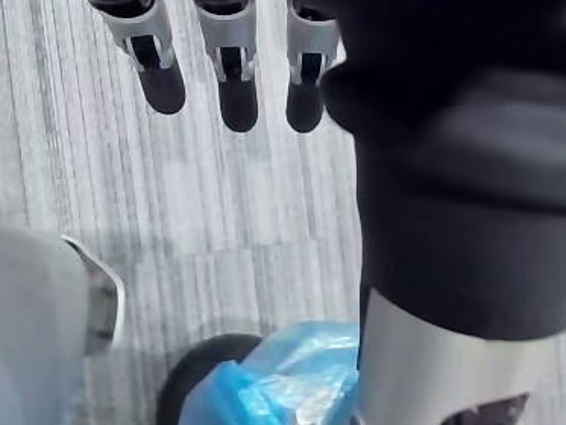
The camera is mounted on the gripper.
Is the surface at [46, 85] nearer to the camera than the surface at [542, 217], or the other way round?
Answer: The surface at [542, 217].
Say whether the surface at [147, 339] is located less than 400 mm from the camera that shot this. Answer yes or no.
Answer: No.
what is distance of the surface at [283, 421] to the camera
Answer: 238 mm.
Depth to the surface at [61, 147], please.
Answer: 477 mm.
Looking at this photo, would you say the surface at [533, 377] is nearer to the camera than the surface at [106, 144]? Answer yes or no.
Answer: Yes.
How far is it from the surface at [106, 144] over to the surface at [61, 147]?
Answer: 41 mm.
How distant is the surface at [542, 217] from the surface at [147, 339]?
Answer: 496 mm.
